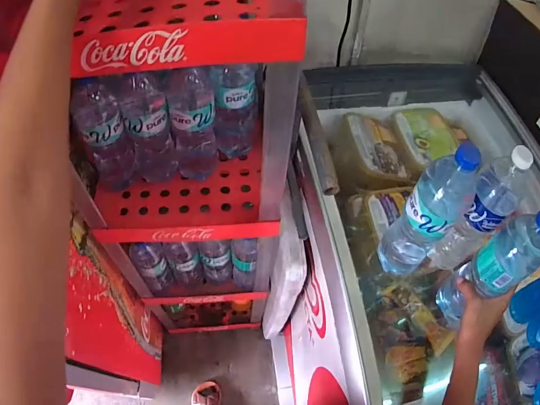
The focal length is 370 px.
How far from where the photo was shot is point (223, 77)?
578 millimetres

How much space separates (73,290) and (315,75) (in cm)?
76.8

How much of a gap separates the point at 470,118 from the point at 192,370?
50.79 inches

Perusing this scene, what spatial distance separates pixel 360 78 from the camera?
916 mm

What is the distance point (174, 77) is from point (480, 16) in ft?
2.793

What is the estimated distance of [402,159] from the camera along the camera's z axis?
2.818ft

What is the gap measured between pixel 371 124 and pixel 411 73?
0.192 metres

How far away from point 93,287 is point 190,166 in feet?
1.043

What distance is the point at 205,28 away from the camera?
1.115 feet

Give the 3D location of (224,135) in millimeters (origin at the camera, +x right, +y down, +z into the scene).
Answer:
(-89, -130, 700)

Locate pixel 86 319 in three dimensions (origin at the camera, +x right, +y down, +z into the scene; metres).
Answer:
(-0.336, 0.231, 0.605)

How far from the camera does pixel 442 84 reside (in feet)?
3.055

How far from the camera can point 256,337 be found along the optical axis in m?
1.328

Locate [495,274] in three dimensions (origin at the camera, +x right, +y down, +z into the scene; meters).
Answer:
(0.293, 0.098, 0.401)

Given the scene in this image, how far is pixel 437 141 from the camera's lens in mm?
899

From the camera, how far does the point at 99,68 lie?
1.051 ft

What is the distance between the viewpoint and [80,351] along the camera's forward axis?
569 millimetres
